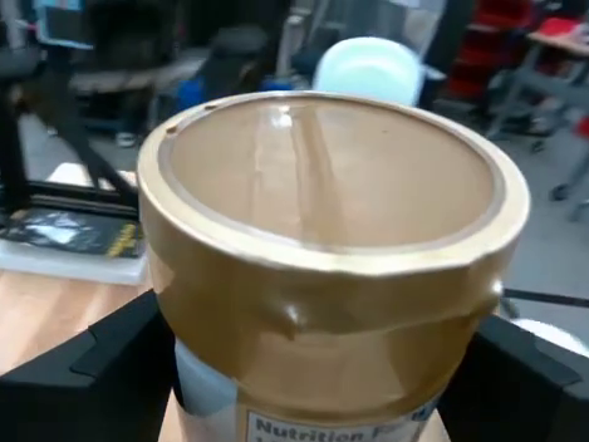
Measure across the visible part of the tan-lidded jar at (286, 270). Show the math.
True span ≈ 5.4 cm
Opposite edges: (150, 272), (503, 269)
Apparent span = sqrt((503 - 150)^2 + (272 - 269)^2) = 353 px
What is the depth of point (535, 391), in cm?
6.3
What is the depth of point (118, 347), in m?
0.07
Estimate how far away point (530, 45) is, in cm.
369.3
